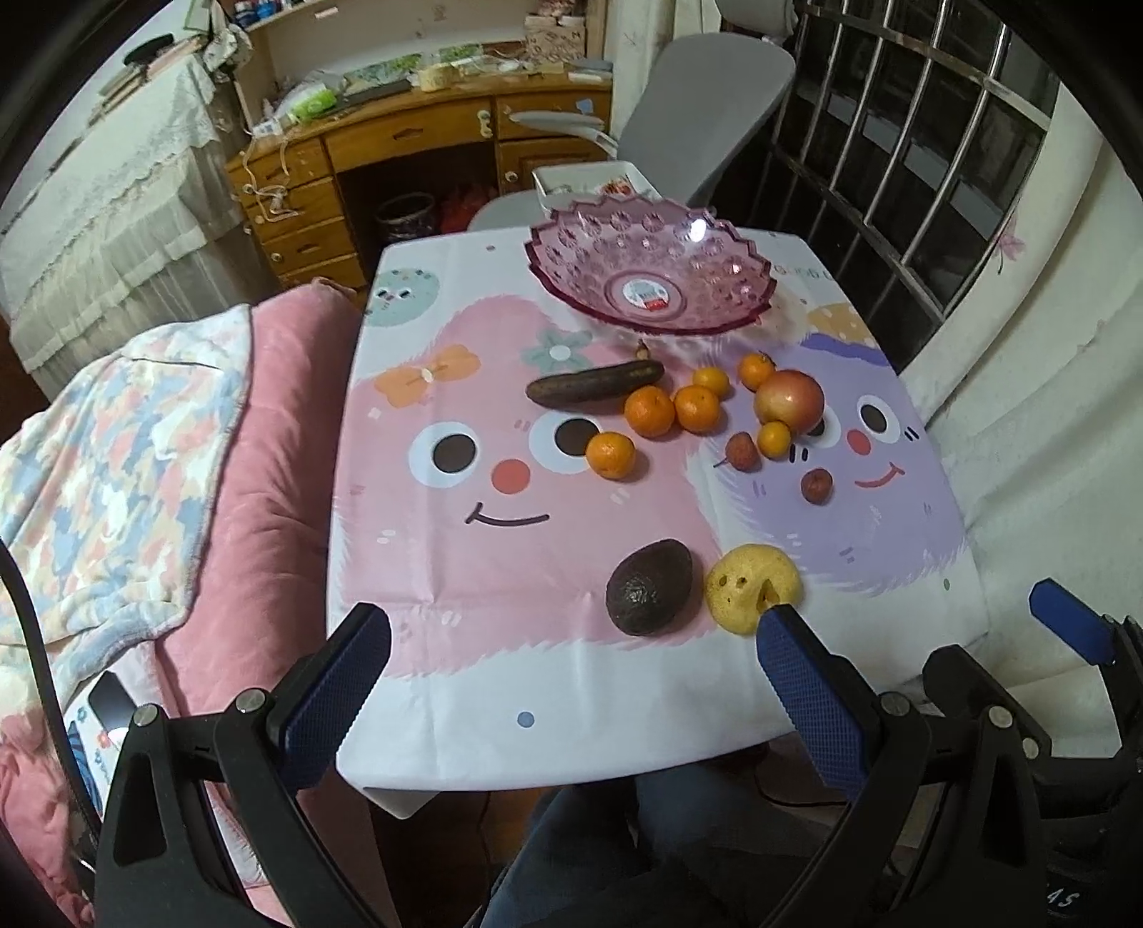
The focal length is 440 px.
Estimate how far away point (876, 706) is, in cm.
6.3
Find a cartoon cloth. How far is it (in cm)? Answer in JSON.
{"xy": [464, 572], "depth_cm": 33.8}
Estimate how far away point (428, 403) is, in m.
0.409
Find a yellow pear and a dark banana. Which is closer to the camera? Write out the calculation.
Yellow pear: at (752, 585), depth ≈ 28.0 cm
Dark banana: at (595, 383), depth ≈ 36.7 cm
Compare the depths: 28.0 < 36.7
Closer to the camera: yellow pear
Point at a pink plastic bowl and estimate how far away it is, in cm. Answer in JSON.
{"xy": [651, 275], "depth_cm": 49.6}
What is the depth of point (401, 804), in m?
0.285
